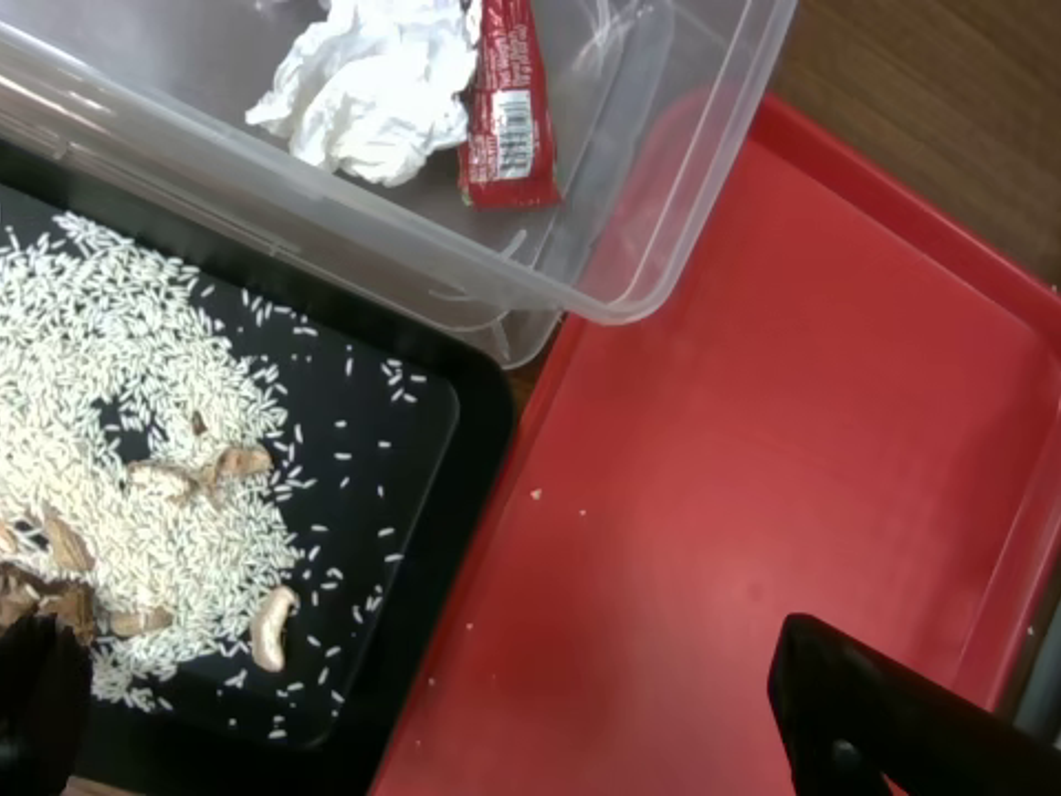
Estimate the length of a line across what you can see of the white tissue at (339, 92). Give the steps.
True size ≈ 6.9 cm
Edge pixels: (266, 92), (458, 92)
Apparent size = 458 − 266 = 192 px
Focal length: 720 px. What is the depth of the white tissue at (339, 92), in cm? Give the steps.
Depth = focal length × true size / apparent size = 720 × 6.9 / 192 = 25.9 cm
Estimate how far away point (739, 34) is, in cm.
22.6
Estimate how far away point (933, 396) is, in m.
0.37
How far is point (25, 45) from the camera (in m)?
0.17
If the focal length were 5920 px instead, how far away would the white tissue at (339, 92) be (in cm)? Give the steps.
Depth = focal length × true size / apparent size = 5920 × 6.9 / 192 = 212.8 cm
